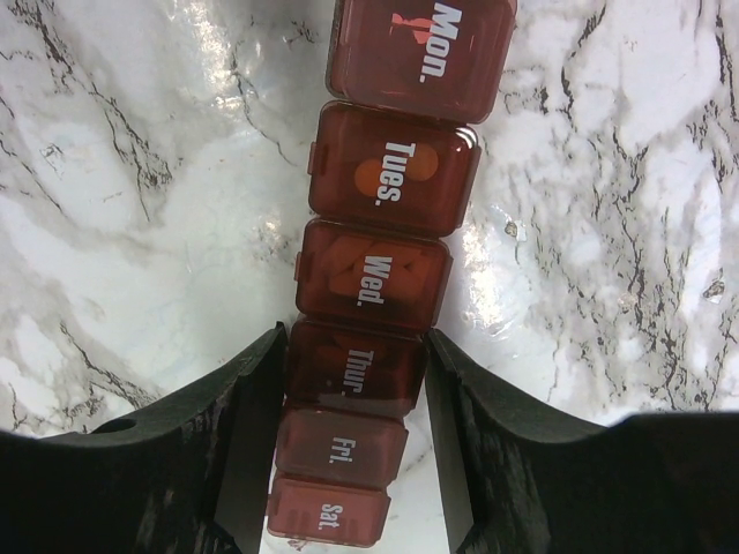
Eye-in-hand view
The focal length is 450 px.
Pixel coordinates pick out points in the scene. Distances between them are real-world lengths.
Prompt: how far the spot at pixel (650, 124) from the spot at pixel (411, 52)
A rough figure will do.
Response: 3 inches

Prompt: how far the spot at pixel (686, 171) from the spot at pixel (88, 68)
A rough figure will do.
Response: 7 inches

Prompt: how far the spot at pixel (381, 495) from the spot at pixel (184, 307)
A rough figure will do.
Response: 4 inches

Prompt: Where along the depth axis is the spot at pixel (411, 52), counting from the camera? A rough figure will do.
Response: 4 inches

